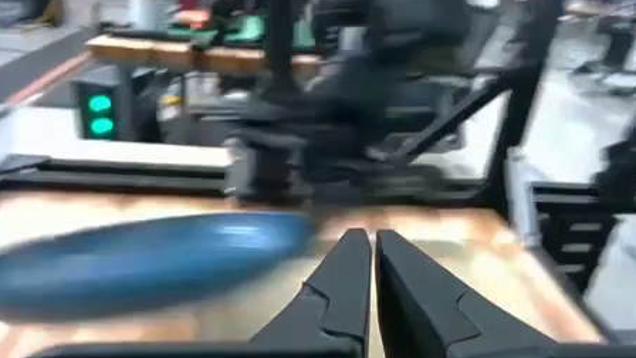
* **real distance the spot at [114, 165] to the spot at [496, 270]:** 569 mm
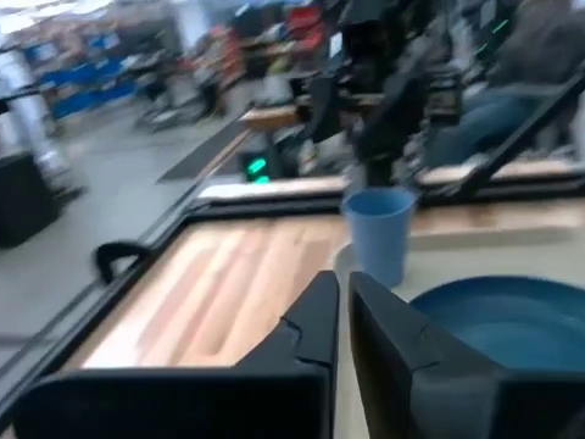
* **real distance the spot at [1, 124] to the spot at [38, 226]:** 1326 mm
